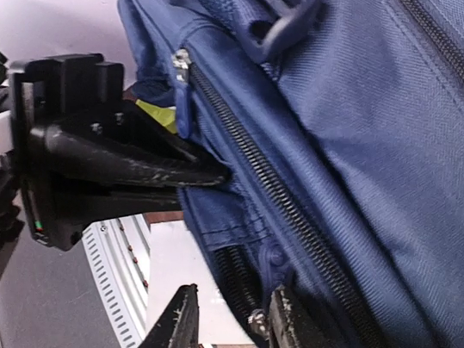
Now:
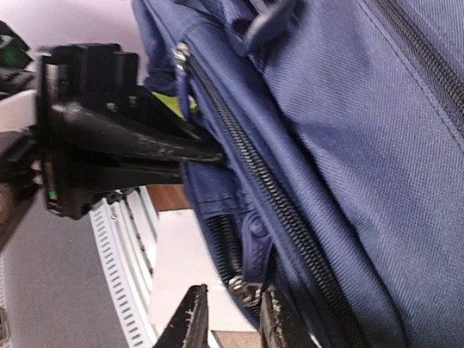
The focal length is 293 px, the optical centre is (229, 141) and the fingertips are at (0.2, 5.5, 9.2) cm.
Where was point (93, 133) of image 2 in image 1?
[77, 160]
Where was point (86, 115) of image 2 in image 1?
[68, 141]
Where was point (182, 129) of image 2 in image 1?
[176, 149]
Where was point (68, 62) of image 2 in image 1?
[45, 78]
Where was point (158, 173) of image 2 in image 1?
[154, 201]
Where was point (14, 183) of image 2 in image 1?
out of view
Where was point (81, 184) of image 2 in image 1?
[68, 215]
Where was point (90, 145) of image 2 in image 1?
[76, 173]
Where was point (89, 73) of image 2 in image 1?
[68, 90]
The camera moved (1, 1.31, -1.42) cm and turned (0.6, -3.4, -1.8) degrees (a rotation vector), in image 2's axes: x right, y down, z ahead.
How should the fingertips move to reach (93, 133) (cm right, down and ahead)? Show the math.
Same point in image 1: (77, 160)
Lens distortion: too large to triangulate
Depth by eye ≈ 12.7 cm
Right of the camera ≈ -6.4 cm
Down from the camera ≈ -0.4 cm
From the fingertips = (right, down, depth) − fingertips = (-6.4, -0.4, 12.7) − (0.2, 5.5, 9.2) = (-6.6, -5.9, 3.5) cm
Is that point where the fingertips would close? no
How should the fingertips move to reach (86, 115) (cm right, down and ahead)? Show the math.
Same point in image 1: (68, 141)
Lens distortion: too large to triangulate
Depth by eye ≈ 12.4 cm
Right of the camera ≈ -6.6 cm
Down from the camera ≈ -1.2 cm
From the fingertips = (right, down, depth) − fingertips = (-6.6, -1.2, 12.4) − (0.2, 5.5, 9.2) = (-6.8, -6.7, 3.2) cm
Is that point where the fingertips would close? no
